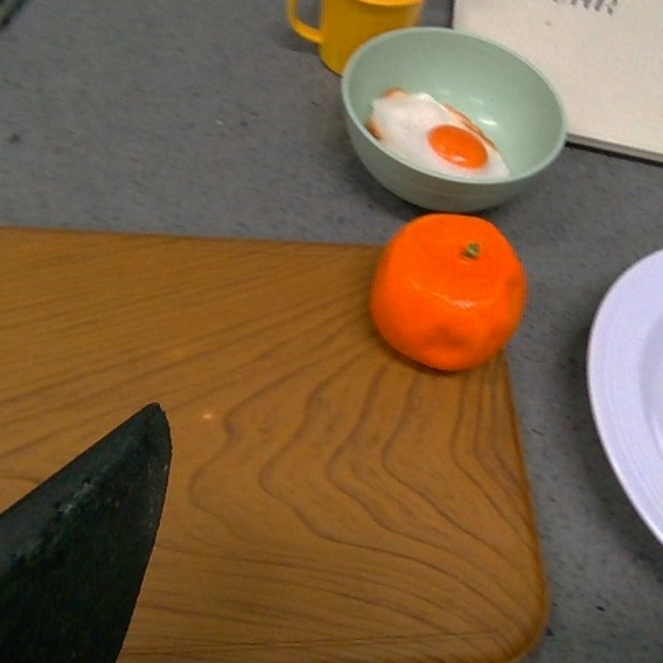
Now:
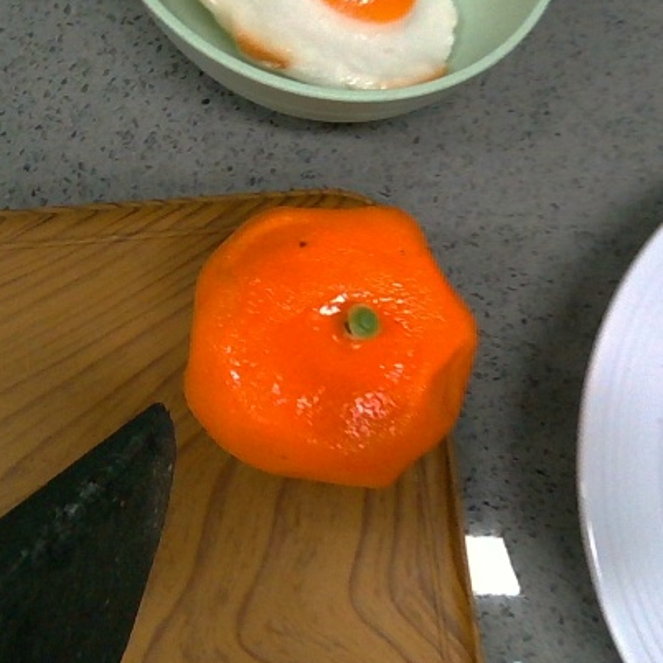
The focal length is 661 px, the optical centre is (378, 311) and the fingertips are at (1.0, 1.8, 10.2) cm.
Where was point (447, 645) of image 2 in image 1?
[511, 490]
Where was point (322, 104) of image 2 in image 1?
[442, 185]
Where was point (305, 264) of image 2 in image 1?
[444, 230]
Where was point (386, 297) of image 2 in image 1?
[484, 245]
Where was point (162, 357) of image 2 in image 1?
[346, 312]
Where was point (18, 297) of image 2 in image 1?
[273, 275]
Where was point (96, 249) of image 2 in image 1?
[315, 258]
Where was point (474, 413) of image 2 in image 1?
[524, 377]
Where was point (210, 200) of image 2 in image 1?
[372, 245]
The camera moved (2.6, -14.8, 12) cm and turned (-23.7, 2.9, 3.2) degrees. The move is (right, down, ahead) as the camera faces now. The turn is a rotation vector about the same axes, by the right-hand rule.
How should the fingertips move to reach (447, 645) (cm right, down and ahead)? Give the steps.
Same point in image 1: (511, 490)
Lens distortion: small
Corrected for the turn = (511, 490) rotated by (23.7, -2.9, -3.2) degrees = (475, 205)
Disparity in y = 205 - 645 = -440 px
Pixels from centre = 205 - 311 = -106 px
Depth = (focal length * move down - pixels from centre * move ahead) / disparity = (661 * (-14.8) - (-106) * 12) / (-440) = (-9782.8 - (-1272)) / (-440) = -8510.8 / (-440) = 19.3 cm
Right of the camera ~ 2.1 cm
Down from the camera ~ 9.9 cm
Offset = (right, down, depth) - fingertips = (2.1, 9.9, 19.3) - (1.0, 1.8, 10.2) = (1.1, 8.1, 9.1) cm
Between the fingers? no
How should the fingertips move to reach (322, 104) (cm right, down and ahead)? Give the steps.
Same point in image 1: (442, 185)
Lens distortion: small
Corrected for the turn = (442, 185) rotated by (23.7, -2.9, -3.2) degrees = (400, -145)
Disparity in y = -145 - 104 = -249 px
Pixels from centre = -145 - 311 = -456 px
Depth = (focal length * move down - pixels from centre * move ahead) / disparity = (661 * (-14.8) - (-456) * 12) / (-249) = (-9782.8 - (-5472)) / (-249) = -4310.8 / (-249) = 17.3 cm
Right of the camera = (x - centre x) * depth / focal length = (322 - 378) * 17.3 / 661 = -1.5 cm
Down from the camera = (y - centre y) * depth / focal length = (104 - 311) * 17.3 / 661 = -5.4 cm
Offset = (right, down, depth) - fingertips = (-1.5, -5.4, 17.3) - (1.0, 1.8, 10.2) = (-2.5, -7.2, 7.1) cm
Between the fingers? no
